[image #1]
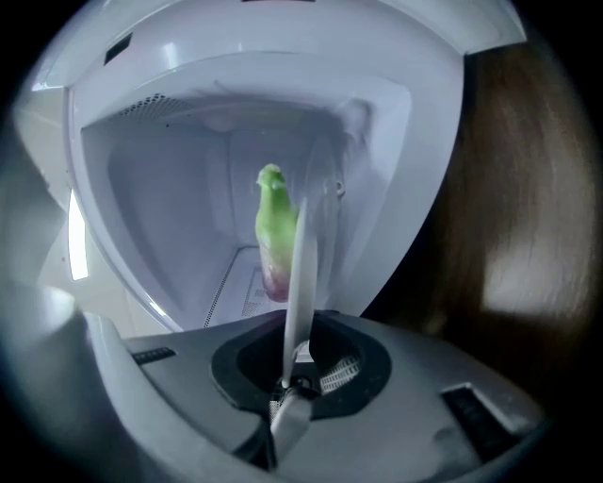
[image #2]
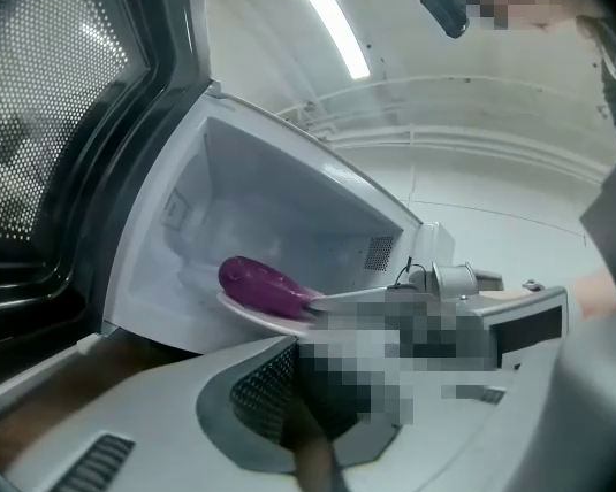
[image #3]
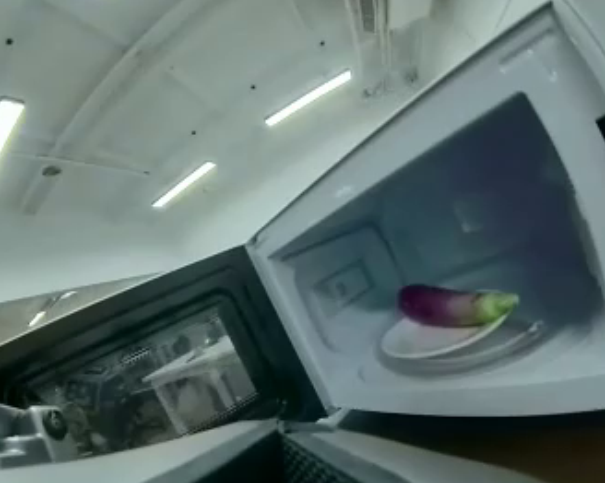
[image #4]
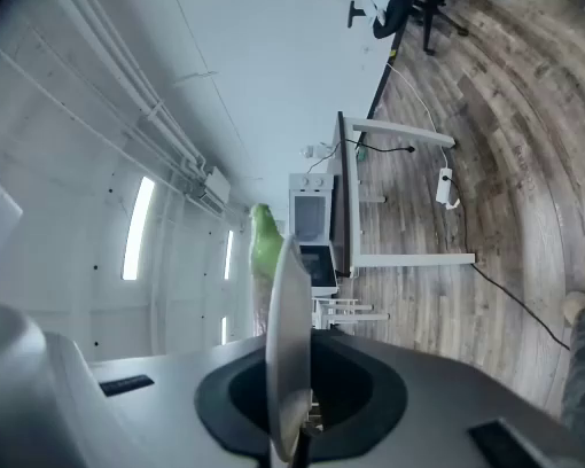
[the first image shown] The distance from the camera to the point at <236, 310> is 0.238 m.
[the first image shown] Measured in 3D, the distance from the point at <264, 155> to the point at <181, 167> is 0.163 m.
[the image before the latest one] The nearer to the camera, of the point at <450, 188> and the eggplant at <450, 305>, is the eggplant at <450, 305>.
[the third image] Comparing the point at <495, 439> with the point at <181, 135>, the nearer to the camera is the point at <495, 439>.
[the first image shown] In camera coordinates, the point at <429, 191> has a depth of 0.053 m.
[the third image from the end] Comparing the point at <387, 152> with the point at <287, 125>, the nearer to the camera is the point at <287, 125>.
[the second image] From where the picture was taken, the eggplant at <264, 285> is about 0.156 m away.
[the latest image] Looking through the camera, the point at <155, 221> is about 2.561 m away.
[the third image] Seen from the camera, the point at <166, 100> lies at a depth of 2.916 m.
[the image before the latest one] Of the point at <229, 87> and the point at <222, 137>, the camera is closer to the point at <229, 87>.
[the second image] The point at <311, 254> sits 0.429 m from the camera.
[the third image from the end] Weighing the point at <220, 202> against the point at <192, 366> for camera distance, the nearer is the point at <192, 366>.
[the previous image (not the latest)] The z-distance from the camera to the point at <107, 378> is 0.211 m.
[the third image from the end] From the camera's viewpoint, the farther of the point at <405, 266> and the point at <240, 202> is the point at <240, 202>.
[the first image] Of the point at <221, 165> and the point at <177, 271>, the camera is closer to the point at <177, 271>.
